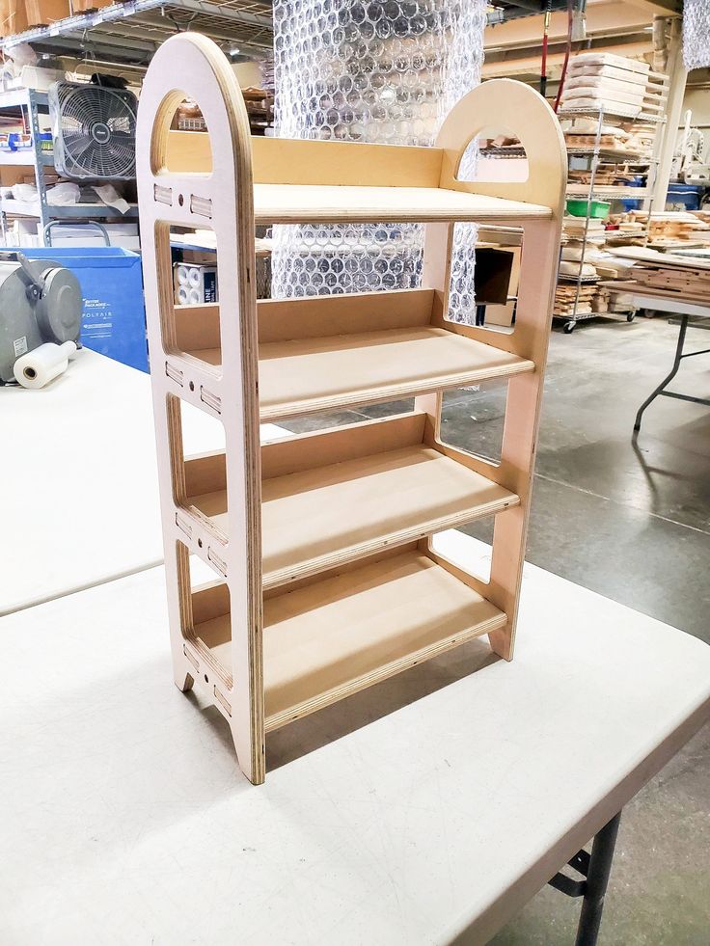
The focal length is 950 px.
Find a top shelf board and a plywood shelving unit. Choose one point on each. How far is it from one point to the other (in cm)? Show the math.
Top shelf board: pixel (352, 183), depth ≈ 109.8 cm
Plywood shelving unit: pixel (305, 357), depth ≈ 99.8 cm
Offset across the image ≈ 21.8 cm
Depth offset = 109.8 - 99.8 = 10.0 cm
Distance = sqrt(offset across the image^2 + depth offset^2) = sqrt(21.8^2 + 10.0^2) = 24.0 cm
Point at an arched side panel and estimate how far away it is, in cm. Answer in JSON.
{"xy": [235, 339], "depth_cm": 80.3}
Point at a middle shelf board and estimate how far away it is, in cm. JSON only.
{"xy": [349, 350], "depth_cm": 103.7}
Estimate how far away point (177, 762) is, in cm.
95.7
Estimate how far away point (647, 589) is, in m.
2.116
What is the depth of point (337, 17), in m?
2.365
